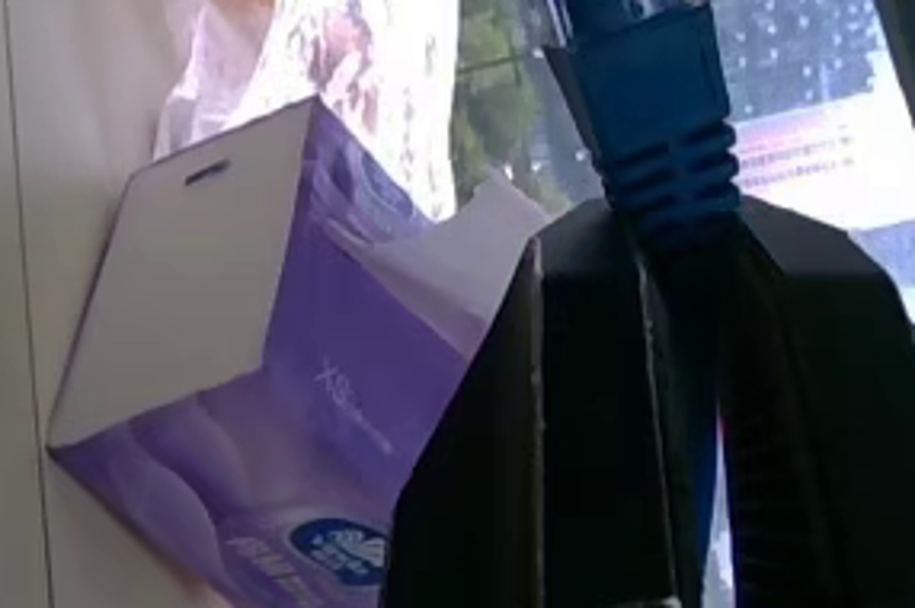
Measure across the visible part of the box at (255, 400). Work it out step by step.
True size ≈ 10.0 cm
Opposite edges: (200, 573), (342, 128)
Apparent size = √((342 − 200)² + (573 − 128)²) = 467 px
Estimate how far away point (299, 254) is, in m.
0.243
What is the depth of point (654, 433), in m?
0.070
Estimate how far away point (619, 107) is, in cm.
8.5
